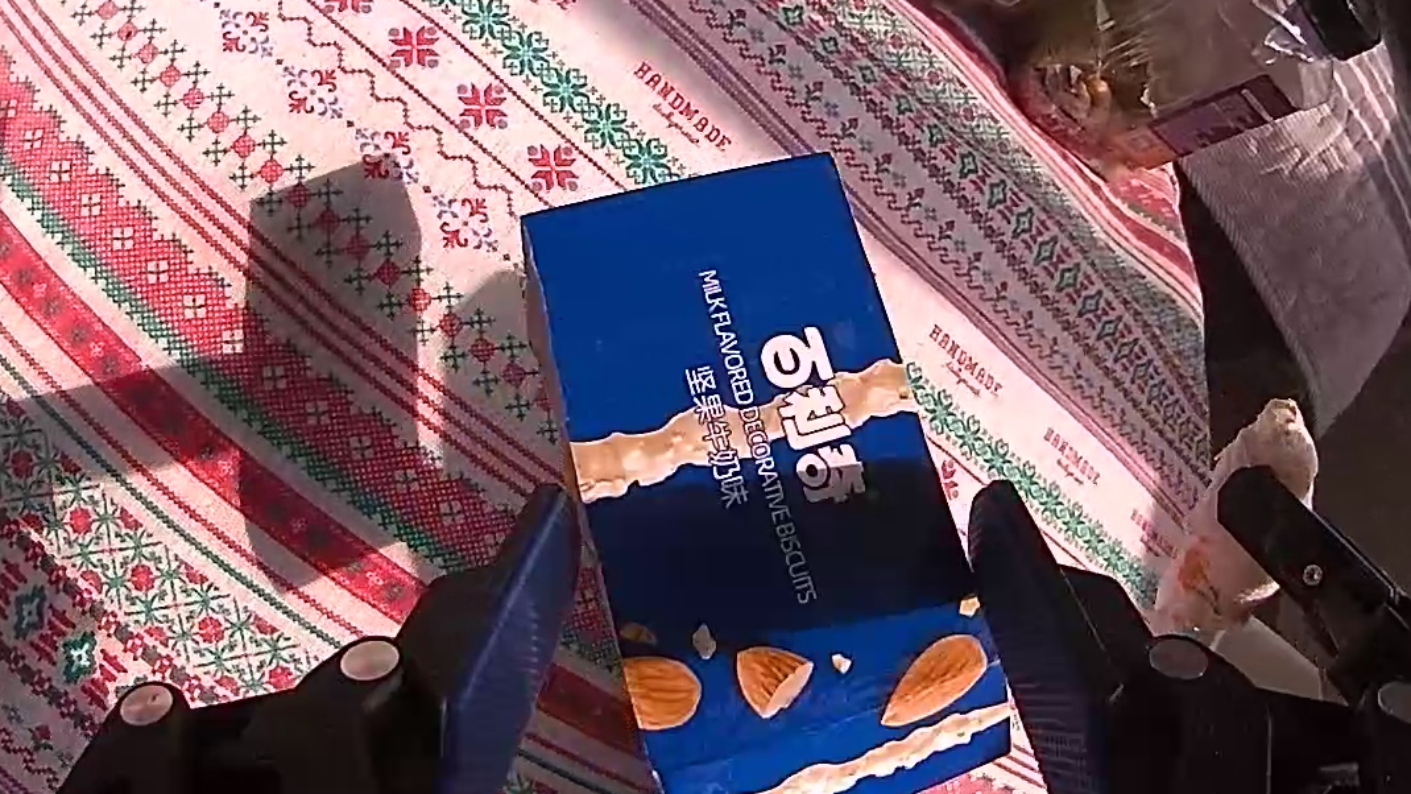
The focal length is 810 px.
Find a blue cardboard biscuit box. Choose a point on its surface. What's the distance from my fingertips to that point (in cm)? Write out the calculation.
Where the fingertips would meet: at (774, 512), depth ≈ 13.1 cm
Blue cardboard biscuit box: at (753, 484), depth ≈ 11.7 cm
Ahead = object depth - fingertip depth = 11.7 - 13.1 = -1.4 cm
Right of the fingertips ≈ -0.3 cm
Down from the fingertips ≈ -0.8 cm
Distance = √(ahead² + right² + down²) = √((-1.4)² + (-0.3)² + (-0.8)²) = 1.6 cm
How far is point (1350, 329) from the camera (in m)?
0.446
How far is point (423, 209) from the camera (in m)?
0.211
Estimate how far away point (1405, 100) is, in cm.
44.6
